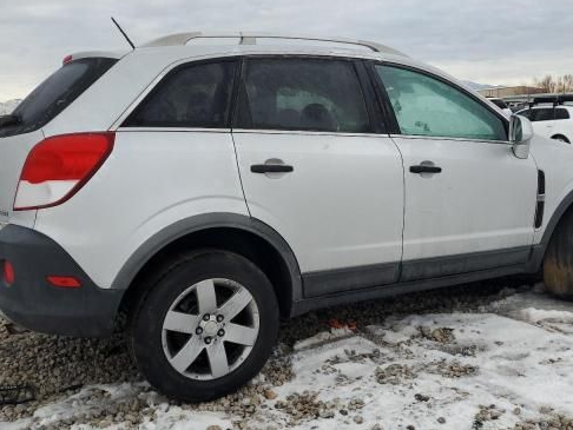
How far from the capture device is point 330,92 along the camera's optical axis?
3404 mm

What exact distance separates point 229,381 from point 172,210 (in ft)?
2.99

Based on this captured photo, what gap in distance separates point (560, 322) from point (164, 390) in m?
2.67

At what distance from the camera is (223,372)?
2.99 m

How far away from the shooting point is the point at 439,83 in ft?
12.6

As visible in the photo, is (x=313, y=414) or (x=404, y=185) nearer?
(x=313, y=414)

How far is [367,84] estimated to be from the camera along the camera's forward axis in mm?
3513

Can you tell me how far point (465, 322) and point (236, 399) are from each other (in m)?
1.78

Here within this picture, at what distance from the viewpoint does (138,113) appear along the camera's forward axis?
111 inches

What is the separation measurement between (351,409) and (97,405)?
126cm

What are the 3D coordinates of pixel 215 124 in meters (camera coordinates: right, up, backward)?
(-0.35, 0.45, -2.99)

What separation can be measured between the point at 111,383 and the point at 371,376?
4.59ft

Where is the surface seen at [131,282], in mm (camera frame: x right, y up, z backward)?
(-709, -307, -2772)

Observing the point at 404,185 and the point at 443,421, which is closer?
the point at 443,421

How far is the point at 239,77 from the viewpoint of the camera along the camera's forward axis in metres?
3.13

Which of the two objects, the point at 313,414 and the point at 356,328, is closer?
the point at 313,414

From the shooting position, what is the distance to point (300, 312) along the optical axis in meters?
3.28

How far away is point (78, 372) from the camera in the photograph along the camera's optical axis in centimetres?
340

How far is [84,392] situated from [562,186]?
3.36m

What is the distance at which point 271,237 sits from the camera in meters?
3.05

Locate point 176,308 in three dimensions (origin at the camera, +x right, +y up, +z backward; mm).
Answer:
(-525, -444, -2883)
